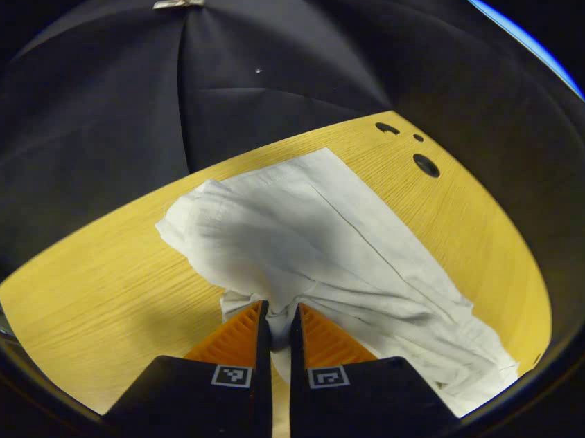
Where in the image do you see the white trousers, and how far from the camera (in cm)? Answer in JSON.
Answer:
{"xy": [323, 237], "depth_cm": 19.3}

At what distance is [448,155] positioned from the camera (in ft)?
1.283

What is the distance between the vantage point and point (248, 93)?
1.497 ft

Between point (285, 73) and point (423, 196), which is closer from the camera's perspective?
point (423, 196)

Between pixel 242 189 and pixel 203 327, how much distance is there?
14.2 centimetres

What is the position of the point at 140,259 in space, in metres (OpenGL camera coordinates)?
(-0.130, -0.041, -0.156)

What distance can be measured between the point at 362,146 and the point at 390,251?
194 millimetres

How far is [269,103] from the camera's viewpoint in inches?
18.89

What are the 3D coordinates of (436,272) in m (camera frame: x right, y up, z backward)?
(0.153, -0.065, -0.195)

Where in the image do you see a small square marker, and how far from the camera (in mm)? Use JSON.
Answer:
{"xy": [231, 376], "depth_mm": 57}

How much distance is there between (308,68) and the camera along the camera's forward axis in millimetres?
395

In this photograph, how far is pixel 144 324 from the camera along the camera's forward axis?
126mm

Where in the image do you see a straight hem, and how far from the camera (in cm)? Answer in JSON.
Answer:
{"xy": [282, 167], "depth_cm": 23.4}

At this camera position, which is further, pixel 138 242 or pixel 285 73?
pixel 285 73

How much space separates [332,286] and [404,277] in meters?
0.074

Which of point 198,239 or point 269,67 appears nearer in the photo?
point 198,239

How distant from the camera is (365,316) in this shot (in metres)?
0.151

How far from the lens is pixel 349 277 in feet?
0.567

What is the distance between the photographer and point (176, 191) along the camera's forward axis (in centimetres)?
20.2

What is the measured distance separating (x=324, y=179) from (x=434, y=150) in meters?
0.326
